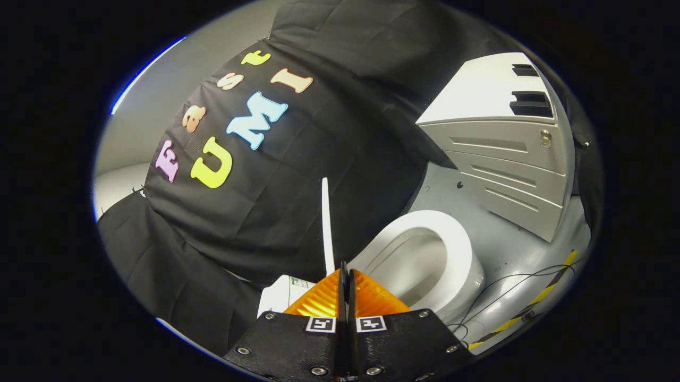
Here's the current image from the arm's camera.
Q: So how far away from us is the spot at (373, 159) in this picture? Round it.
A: 113 centimeters
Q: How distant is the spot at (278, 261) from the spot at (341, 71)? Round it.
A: 154 centimeters
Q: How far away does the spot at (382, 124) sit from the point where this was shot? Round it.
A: 112 centimeters
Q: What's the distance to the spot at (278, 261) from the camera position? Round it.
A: 104 centimeters
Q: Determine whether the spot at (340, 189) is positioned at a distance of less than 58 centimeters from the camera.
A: no
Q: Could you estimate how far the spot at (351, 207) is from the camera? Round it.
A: 113 centimeters
